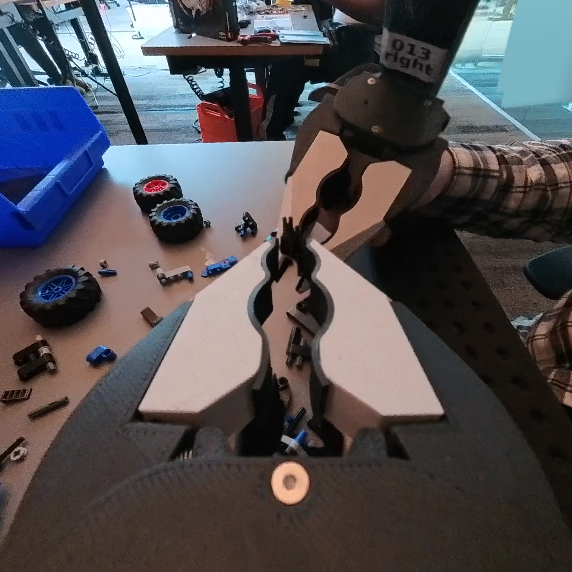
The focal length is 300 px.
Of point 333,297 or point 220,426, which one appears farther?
point 333,297

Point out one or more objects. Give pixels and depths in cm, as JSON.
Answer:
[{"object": "blue bin", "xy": [12, 164], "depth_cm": 45.3}, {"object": "red-hub wheel", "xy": [156, 187], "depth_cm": 37.4}]

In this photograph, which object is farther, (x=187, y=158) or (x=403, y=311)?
(x=187, y=158)

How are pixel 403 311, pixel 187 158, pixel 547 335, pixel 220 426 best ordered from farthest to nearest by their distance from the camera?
pixel 187 158 > pixel 547 335 > pixel 403 311 > pixel 220 426

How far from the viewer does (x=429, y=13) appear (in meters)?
0.144

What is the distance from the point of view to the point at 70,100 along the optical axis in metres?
0.396

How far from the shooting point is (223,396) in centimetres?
6.8

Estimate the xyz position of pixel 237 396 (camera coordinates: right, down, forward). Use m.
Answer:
(-0.011, 0.025, 0.069)

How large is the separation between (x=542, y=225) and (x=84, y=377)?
456 millimetres

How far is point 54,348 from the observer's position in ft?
0.835

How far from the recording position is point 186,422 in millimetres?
64

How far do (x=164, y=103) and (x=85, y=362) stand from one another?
305.2cm

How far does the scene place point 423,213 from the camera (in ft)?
1.027

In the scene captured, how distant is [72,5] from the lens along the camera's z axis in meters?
2.588

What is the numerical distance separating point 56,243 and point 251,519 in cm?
39.8

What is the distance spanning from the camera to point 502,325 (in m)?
0.232

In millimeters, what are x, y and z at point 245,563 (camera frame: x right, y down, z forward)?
(-5, 38, 43)

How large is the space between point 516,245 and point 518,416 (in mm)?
1516
